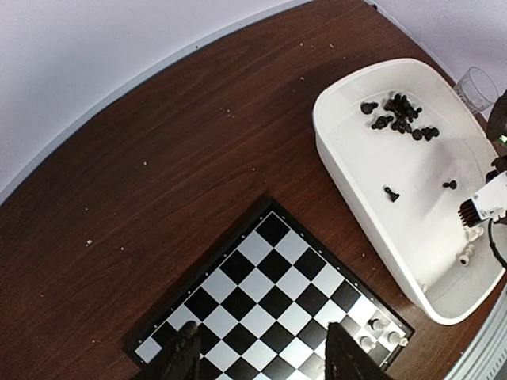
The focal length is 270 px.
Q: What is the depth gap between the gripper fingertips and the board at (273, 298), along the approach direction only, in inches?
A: 6.5 in.
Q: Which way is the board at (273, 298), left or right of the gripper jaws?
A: Right.
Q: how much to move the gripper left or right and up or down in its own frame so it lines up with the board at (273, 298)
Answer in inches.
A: Right: 0.5 in, down: 5.8 in.
